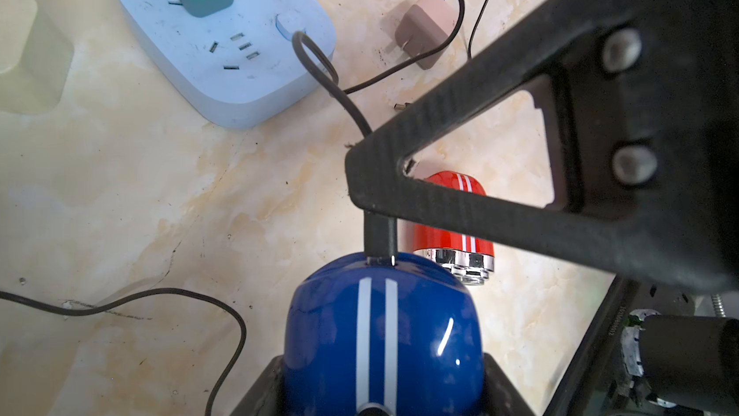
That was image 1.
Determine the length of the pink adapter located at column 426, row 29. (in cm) 5.0
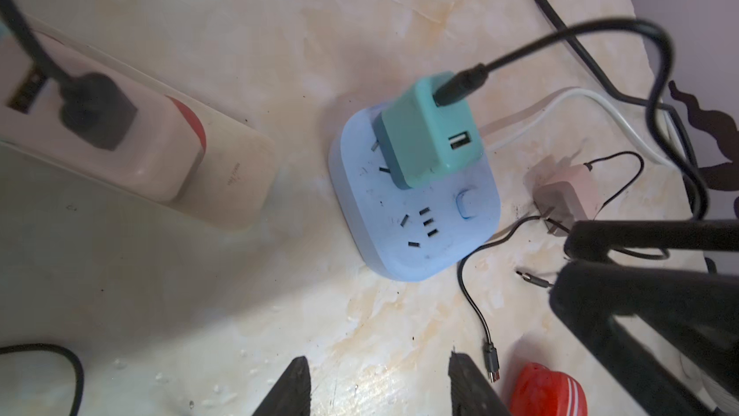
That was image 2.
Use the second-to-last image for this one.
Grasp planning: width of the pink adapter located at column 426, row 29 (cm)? 3.5
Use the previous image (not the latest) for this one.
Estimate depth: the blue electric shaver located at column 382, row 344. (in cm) 7.1
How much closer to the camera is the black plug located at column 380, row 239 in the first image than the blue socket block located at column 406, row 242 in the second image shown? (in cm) 8.0
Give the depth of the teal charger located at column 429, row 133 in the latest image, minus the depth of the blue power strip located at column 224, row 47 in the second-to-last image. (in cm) -3.8
